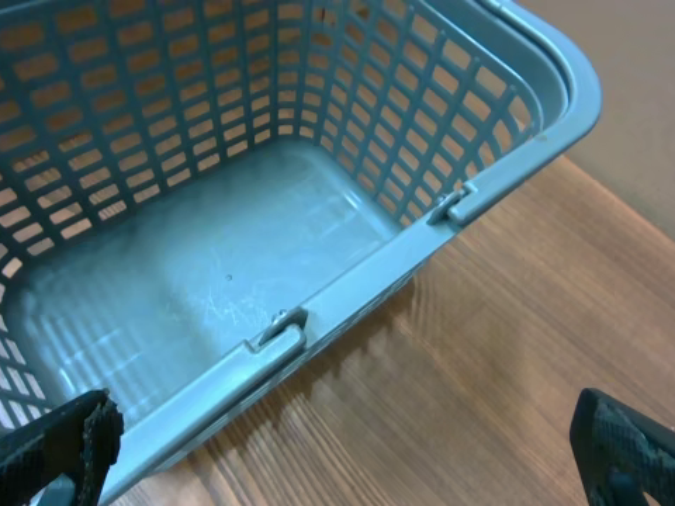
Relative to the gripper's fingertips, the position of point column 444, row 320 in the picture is higher.
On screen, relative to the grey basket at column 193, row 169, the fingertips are lower.
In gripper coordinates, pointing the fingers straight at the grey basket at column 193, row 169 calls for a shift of 16.1 centimetres to the left and 5.9 centimetres down.
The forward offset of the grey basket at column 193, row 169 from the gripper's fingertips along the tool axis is 40.1 centimetres.
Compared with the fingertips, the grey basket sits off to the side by 16.1 centimetres to the left.
